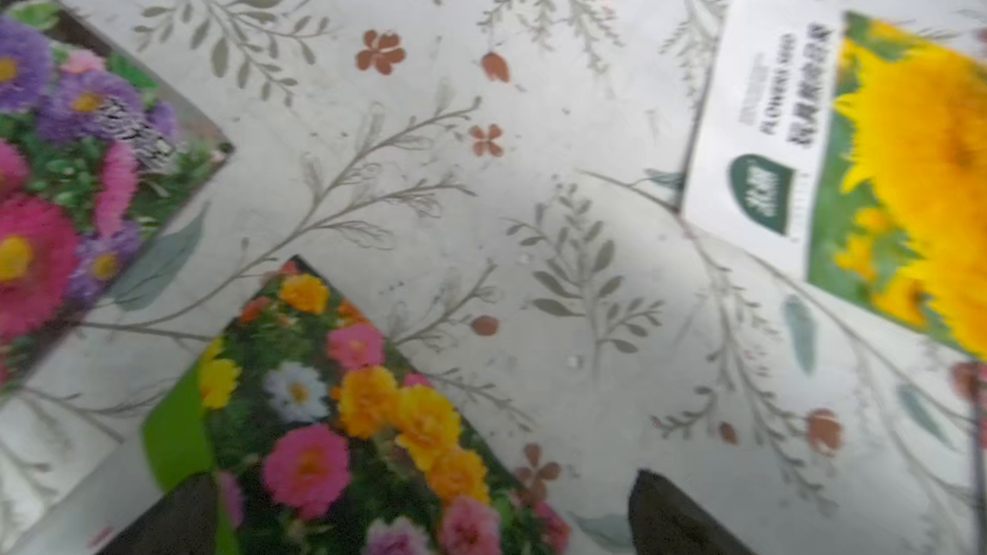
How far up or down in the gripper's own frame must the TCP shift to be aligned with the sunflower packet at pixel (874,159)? 1.9 in up
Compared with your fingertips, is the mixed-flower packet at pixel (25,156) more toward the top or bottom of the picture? top
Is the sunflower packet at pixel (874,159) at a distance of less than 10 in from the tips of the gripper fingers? yes
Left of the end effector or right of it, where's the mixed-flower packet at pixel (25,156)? left
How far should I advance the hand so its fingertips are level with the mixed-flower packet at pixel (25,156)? 2.2 in
